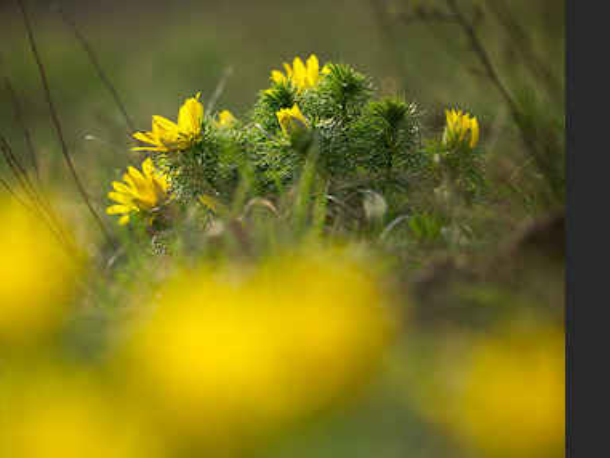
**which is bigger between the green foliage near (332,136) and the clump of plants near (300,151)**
my pick is the clump of plants

